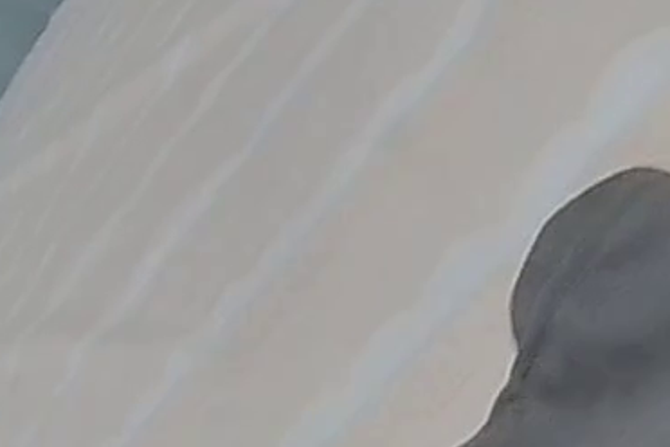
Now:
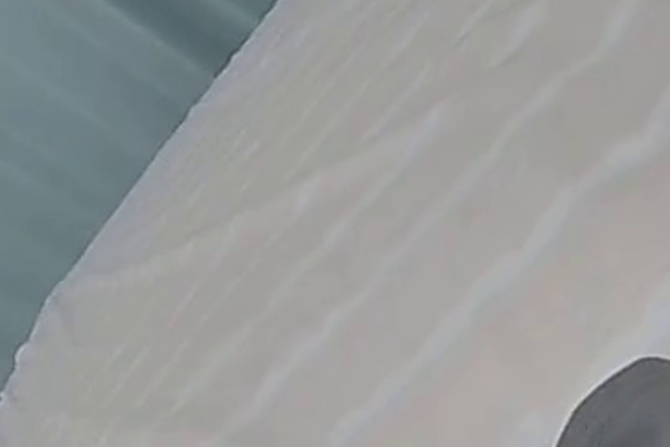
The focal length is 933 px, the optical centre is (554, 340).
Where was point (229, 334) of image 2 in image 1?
[100, 226]
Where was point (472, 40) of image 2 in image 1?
out of view
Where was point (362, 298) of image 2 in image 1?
[244, 154]
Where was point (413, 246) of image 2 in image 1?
[298, 87]
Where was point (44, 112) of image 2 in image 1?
out of view
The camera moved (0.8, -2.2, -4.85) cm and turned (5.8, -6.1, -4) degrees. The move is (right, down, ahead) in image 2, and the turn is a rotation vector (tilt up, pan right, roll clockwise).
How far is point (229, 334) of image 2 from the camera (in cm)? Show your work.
Match in image 1: (100, 226)
Lens distortion: too large to triangulate
Estimated depth: about 51.5 cm
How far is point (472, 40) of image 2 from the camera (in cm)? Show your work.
Match in image 1: out of view, so can't triangulate
Estimated depth: about 46.0 cm
